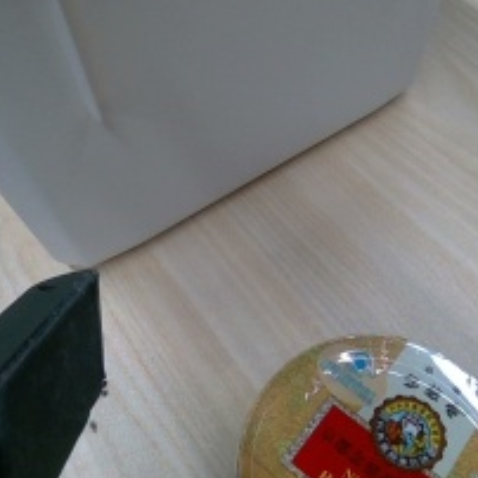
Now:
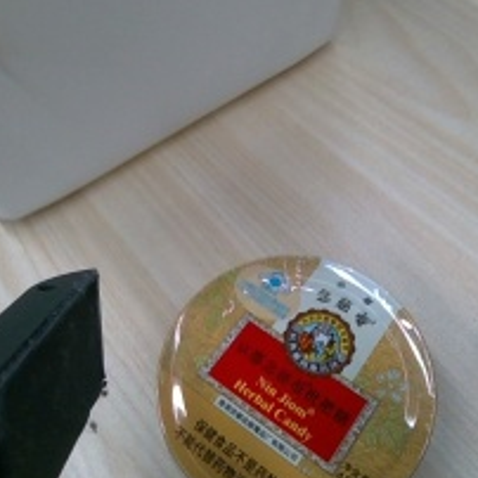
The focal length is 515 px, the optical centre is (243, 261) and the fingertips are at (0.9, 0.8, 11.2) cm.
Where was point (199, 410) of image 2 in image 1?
out of view
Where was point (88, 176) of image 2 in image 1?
[159, 227]
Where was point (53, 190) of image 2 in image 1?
[125, 241]
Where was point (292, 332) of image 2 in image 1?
[379, 420]
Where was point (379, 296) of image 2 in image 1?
[470, 386]
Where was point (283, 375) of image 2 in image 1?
[371, 468]
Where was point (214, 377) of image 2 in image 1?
[297, 466]
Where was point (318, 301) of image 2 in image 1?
[405, 387]
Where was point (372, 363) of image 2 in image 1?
[465, 460]
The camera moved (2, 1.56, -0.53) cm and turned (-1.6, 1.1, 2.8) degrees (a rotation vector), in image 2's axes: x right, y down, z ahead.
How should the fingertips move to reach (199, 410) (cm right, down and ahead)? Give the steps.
Same point in image 1: out of view, so can't triangulate
Depth by eye ≈ 12.4 cm
Right of the camera = (x − centre x) × depth / focal length = (199 − 243) × 12.4 / 515 = -1.1 cm
Down from the camera = (y − centre y) × depth / focal length = (410 − 261) × 12.4 / 515 = 3.6 cm
From the fingertips = (right, down, depth) − fingertips = (-1.1, 3.6, 12.4) − (0.9, 0.8, 11.2) = (-2.0, 2.8, 1.2) cm
Between the fingers? no
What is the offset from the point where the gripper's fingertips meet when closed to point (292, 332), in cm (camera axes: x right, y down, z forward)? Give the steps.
Same point in image 1: (379, 420)
Lens distortion: small
Corrected for the turn = (379, 420) rotated by (1.6, -1.1, -2.8) degrees = (375, 397)
Disparity in x = 375 − 292 = 83 px
Pixels from centre = 375 − 243 = 132 px
Depth = (focal length × move right − pixels from centre × move ahead) / disparity = (515 × 2 − 132 × (-0.53)) / 83 = (1030 − (-69.96)) / 83 = 1099.96 / 83 = 13.3 cm
Right of the camera = (x − centre x) × depth / focal length = (292 − 243) × 13.3 / 515 = 1.3 cm
Down from the camera = (y − centre y) × depth / focal length = (332 − 261) × 13.3 / 515 = 1.8 cm
From the fingertips = (right, down, depth) − fingertips = (1.3, 1.8, 13.3) − (0.9, 0.8, 11.2) = (0.4, 1.0, 2.1) cm
Between the fingers? no
